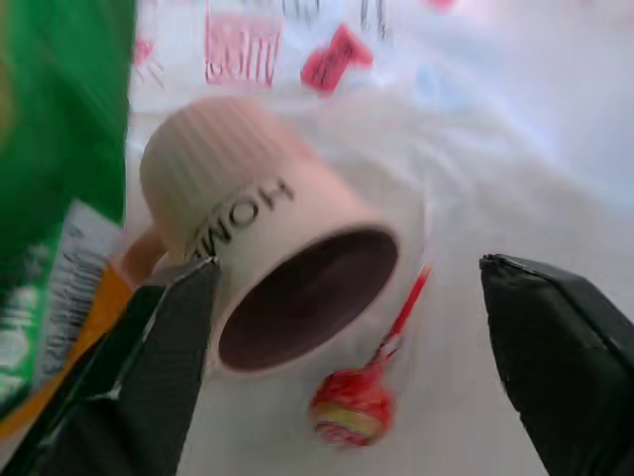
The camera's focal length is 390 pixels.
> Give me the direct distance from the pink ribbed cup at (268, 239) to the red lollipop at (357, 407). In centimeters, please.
8 cm
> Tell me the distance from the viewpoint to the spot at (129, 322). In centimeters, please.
7 cm
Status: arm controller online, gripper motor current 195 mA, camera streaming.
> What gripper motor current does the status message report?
The reported gripper motor current is 195 mA.
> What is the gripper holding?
Nothing, its jaws are open
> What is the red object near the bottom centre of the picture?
It is a wrapped lollipop with a red stick.
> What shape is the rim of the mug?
The rim of the mug is round.
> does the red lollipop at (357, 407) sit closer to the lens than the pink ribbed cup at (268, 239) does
no
